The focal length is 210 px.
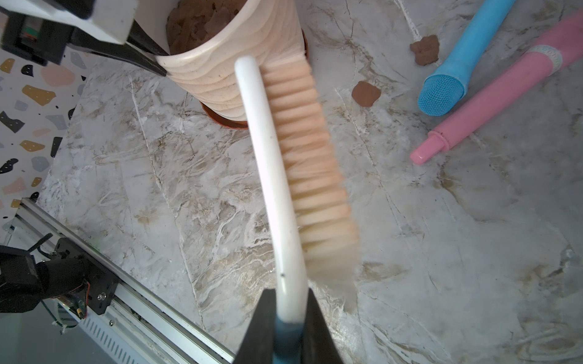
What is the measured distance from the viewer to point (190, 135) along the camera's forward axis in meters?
0.41

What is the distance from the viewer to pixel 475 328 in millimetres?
244

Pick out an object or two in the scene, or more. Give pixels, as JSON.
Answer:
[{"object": "scrub brush", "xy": [278, 164]}]

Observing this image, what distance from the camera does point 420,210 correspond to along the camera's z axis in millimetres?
279

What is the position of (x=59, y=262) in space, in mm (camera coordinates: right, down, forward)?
(-445, 143, 391)

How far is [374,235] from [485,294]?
0.432ft

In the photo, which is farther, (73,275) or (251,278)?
(73,275)

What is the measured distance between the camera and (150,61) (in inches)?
8.21

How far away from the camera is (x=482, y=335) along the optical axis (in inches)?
9.52

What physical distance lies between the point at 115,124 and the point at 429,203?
649mm

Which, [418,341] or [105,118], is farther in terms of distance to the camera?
[105,118]

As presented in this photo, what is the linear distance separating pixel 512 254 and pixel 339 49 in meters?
0.35

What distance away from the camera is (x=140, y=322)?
37.5 centimetres

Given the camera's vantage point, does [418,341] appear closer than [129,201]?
Yes

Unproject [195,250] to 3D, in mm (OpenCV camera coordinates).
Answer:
(-170, 113, 365)

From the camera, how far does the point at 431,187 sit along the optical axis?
0.28 metres

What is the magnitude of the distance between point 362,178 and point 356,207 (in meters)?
0.04

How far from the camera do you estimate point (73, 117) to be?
0.53 m
